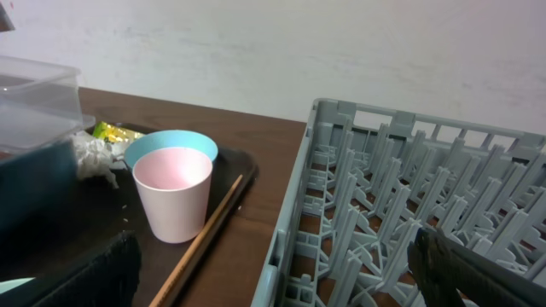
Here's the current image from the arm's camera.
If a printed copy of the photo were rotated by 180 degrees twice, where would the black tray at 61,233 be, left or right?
left
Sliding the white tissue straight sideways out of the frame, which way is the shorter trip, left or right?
left
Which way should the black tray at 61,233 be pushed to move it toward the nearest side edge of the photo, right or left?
left
